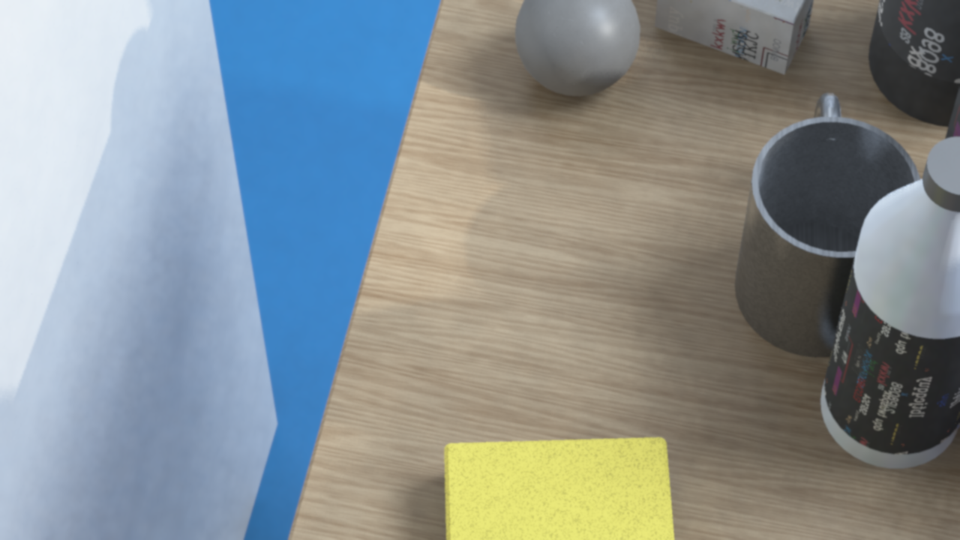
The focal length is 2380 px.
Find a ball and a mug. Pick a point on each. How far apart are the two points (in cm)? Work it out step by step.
Ball: at (577, 43), depth ≈ 123.5 cm
Mug: at (817, 210), depth ≈ 122.7 cm
Gap in the image plane ≈ 15.1 cm
Depth gap = 123.5 - 122.7 = 0.8 cm
Total distance = sqrt(gap in the image plane^2 + depth gap^2) = sqrt(15.1^2 + 0.8^2) = 15.1 cm
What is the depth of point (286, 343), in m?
2.170
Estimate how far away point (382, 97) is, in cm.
231.5
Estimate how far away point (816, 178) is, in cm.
120.2
